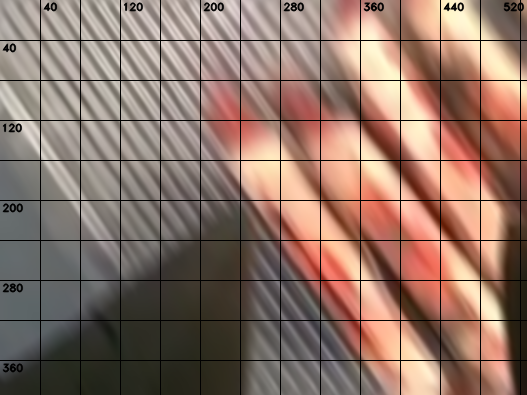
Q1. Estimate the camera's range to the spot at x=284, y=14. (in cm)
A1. 18.1 cm

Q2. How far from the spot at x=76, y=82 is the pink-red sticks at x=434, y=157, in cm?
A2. 8.0 cm

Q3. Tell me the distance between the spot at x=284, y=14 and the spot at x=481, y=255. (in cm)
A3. 6.6 cm

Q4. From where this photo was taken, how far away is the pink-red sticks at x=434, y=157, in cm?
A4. 17.2 cm

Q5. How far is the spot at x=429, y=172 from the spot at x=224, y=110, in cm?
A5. 4.6 cm

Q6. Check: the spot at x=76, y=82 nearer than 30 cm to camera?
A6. yes

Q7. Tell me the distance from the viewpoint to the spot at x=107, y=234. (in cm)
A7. 18.8 cm

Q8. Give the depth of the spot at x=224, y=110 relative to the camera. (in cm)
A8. 18.3 cm

